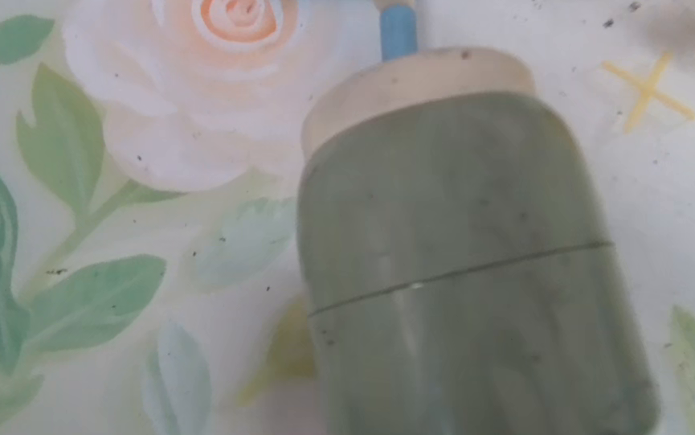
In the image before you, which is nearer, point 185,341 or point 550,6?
point 185,341

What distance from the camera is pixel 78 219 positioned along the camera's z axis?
17.4cm

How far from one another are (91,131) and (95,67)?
21 millimetres

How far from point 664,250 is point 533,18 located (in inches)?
3.35

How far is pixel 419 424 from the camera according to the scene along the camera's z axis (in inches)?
3.19

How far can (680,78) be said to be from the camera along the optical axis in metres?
0.180

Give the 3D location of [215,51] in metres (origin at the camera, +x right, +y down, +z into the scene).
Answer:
(-0.044, -0.053, 0.185)

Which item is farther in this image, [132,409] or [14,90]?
[14,90]

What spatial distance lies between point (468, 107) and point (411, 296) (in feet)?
0.105

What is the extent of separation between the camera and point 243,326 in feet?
0.543

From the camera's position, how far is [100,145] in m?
0.178

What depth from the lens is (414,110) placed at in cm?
9.2

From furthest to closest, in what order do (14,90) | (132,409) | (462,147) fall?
(14,90), (132,409), (462,147)

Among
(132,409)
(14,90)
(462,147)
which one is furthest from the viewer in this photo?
(14,90)

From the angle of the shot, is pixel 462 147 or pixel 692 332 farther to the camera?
pixel 692 332

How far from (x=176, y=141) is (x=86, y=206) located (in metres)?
0.033

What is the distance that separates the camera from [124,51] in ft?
0.609

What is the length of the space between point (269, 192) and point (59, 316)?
71 millimetres

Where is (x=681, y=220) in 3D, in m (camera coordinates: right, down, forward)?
(0.108, 0.001, 0.169)

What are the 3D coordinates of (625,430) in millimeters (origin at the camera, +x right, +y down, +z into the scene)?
(42, 30, 80)

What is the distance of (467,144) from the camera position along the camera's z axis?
89mm

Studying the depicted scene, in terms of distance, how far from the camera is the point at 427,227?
86 mm
